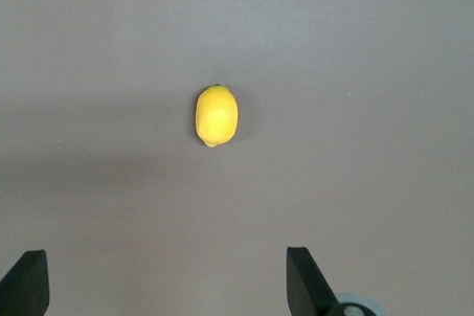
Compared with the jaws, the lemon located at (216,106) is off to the right.
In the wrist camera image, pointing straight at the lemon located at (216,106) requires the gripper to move up.
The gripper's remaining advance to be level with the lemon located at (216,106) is 41 centimeters.
